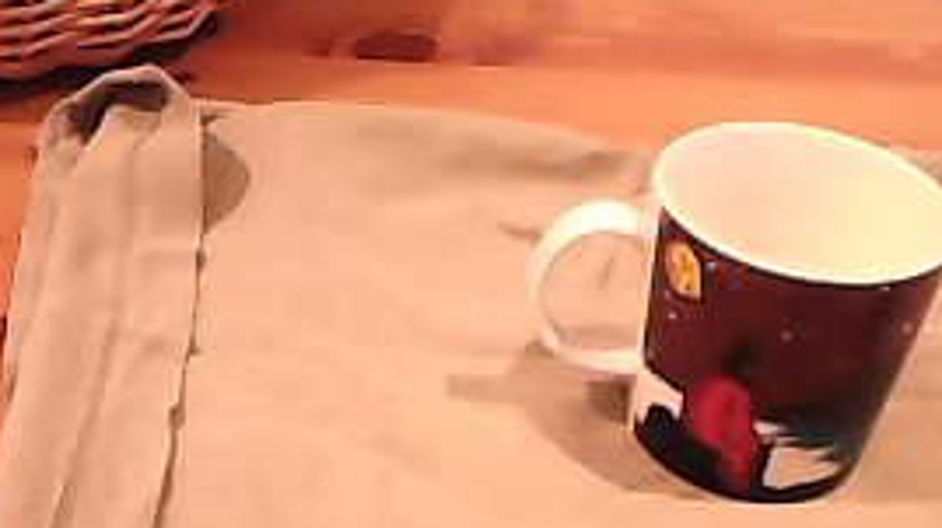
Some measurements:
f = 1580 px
(1) Tell me how wide the coffee cup at 775,211 is.
a) 4.1 cm b) 6.3 cm c) 9.8 cm d) 15.3 cm
Solution: c
(2) Roughly how far is the cloth at 309,526 from the coffee cup at 775,211 in the actual scene?
a) 15.7 cm b) 26.4 cm
Solution: a
(3) Compute the depth of the coffee cup at 775,211 in camera coordinates.
a) 283.0 cm b) 152.3 cm c) 81.9 cm d) 44.1 cm
Solution: d
